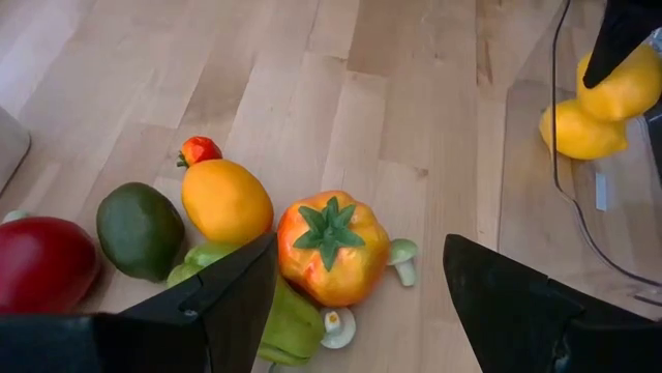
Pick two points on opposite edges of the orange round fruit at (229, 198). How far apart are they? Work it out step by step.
Actual size: about 5.6 cm
Endpoints: (189, 219), (260, 183)
Size in pixels = sqrt((260 - 189)^2 + (219 - 183)^2) = 80 px
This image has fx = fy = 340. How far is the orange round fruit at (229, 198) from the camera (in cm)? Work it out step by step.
Distance from the camera = focal length * actual size / size in pixels = 340 * 5.6 / 80 = 23.8 cm
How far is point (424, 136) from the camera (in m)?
0.329
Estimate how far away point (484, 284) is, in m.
0.082
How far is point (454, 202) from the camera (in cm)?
30.3
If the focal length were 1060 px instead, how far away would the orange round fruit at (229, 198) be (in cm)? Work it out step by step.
Distance from the camera = focal length * actual size / size in pixels = 1060 * 5.6 / 80 = 74.2 cm
